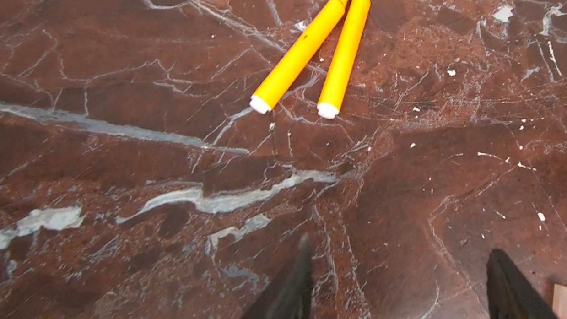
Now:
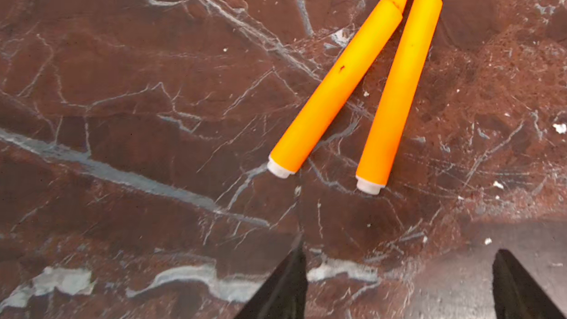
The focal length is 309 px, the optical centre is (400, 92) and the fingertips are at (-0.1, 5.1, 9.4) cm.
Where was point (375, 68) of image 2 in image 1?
[327, 43]
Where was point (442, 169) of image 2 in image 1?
[378, 102]
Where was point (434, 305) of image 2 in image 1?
[378, 192]
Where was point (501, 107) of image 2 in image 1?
[413, 63]
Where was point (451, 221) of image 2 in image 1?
[387, 134]
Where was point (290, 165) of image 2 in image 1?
[269, 102]
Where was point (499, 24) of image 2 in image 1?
[408, 16]
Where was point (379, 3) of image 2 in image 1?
[329, 1]
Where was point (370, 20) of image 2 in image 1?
[323, 10]
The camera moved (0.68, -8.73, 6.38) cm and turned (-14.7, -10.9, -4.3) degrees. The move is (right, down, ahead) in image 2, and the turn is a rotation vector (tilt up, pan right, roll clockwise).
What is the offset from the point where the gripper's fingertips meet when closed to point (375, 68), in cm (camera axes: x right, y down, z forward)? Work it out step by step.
In image 1: (327, 43)
Lens distortion: small
Without the rotation = (327, 43) rotated by (14.7, 10.9, 4.3) degrees = (391, -45)
Shift in y = -45 − 68 = -113 px
Pixels from centre = -45 − 92 = -137 px
Depth = (focal length × move down − pixels from centre × move ahead) / shift = (309 × (-8.73) − (-137) × 6.38) / (-113) = (-2697.57 − (-874.06)) / (-113) = -1823.51 / (-113) = 16.1 cm
Right of the camera = (x − centre x) × depth / focal length = (375 − 400) × 16.1 / 309 = -1.3 cm
Down from the camera = (y − centre y) × depth / focal length = (68 − 92) × 16.1 / 309 = -1.3 cm
From the fingertips = (right, down, depth) − fingertips = (-1.3, -1.3, 16.1) − (-0.1, 5.1, 9.4) = (-1.2, -6.4, 6.7) cm
Is that point where the fingertips would close? no
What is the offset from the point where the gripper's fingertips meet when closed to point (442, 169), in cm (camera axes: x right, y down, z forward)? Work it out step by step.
In image 1: (378, 102)
Lens distortion: small
Without the rotation = (378, 102) rotated by (14.7, 10.9, 4.3) degrees = (440, 22)
Shift in y = 22 − 169 = -147 px
Pixels from centre = 22 − 92 = -70 px
Depth = (focal length × move down − pixels from centre × move ahead) / shift = (309 × (-8.73) − (-70) × 6.38) / (-147) = (-2697.57 − (-446.6)) / (-147) = -2250.97 / (-147) = 15.3 cm
Right of the camera ≈ 2.1 cm
Down from the camera ≈ 3.6 cm
From the fingertips = (right, down, depth) − fingertips = (2.1, 3.6, 15.3) − (-0.1, 5.1, 9.4) = (2.2, -1.5, 5.9) cm
Is that point where the fingertips would close? no
